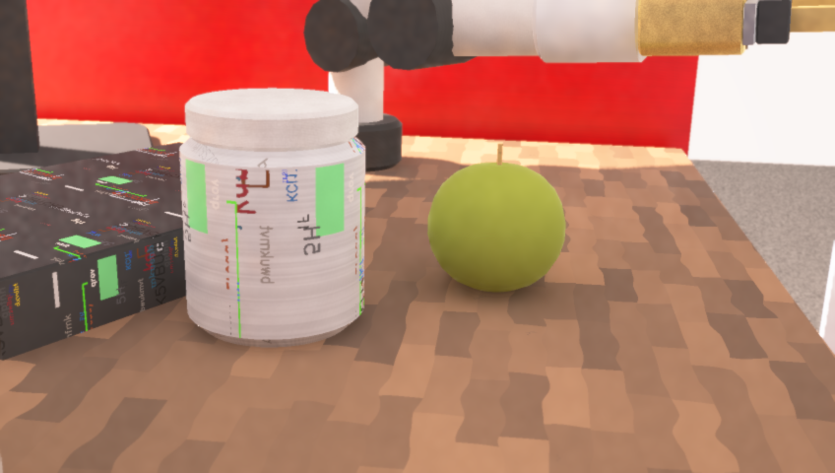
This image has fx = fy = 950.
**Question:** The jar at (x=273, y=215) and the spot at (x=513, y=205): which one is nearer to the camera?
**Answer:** The jar at (x=273, y=215)

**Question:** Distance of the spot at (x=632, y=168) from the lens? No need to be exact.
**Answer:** 74 cm

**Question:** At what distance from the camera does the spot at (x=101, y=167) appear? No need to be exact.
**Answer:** 56 cm

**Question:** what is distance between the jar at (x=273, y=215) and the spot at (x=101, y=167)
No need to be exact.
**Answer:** 22 cm

